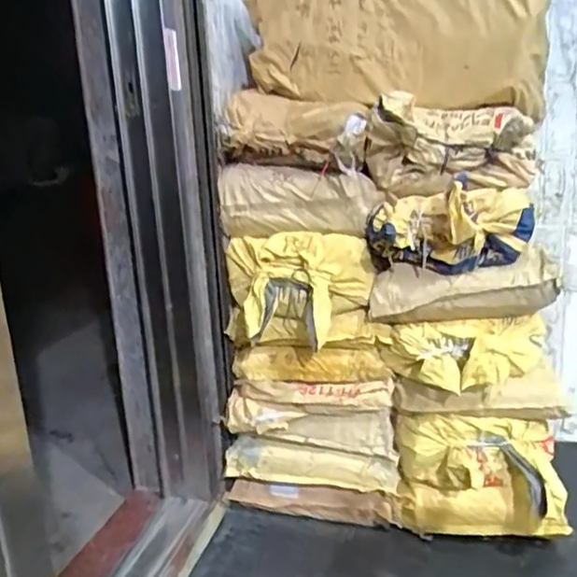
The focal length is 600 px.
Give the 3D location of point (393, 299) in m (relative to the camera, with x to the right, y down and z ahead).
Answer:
(0.262, 0.027, 1.505)

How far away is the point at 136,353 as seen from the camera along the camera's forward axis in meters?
1.765

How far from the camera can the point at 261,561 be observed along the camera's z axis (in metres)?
1.585

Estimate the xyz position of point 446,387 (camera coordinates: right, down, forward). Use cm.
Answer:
(38.5, 24.0, 147.1)

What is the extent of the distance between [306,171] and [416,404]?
66.9cm

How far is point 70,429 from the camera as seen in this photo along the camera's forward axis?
2.691 m

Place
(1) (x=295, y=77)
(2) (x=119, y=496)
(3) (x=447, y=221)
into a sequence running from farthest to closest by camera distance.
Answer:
(2) (x=119, y=496) → (1) (x=295, y=77) → (3) (x=447, y=221)

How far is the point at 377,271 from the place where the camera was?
61.87 inches

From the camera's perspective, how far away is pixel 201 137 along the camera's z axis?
5.307 ft

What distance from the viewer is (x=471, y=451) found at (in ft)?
4.863

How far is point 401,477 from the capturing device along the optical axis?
159.0 centimetres

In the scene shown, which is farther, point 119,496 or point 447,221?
point 119,496

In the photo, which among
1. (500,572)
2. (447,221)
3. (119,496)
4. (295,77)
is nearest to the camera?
(447,221)

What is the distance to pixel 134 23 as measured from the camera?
1475 mm

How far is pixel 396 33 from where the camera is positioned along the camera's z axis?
1518mm

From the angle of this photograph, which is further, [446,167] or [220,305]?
[220,305]

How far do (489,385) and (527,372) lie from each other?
4.63 inches

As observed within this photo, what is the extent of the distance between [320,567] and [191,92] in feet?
4.240

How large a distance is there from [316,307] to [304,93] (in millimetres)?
598

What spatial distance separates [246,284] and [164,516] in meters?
0.825

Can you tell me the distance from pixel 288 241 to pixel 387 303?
0.968 ft

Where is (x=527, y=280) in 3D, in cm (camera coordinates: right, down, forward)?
(55.6, -1.8, 140.3)

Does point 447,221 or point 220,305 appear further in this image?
point 220,305
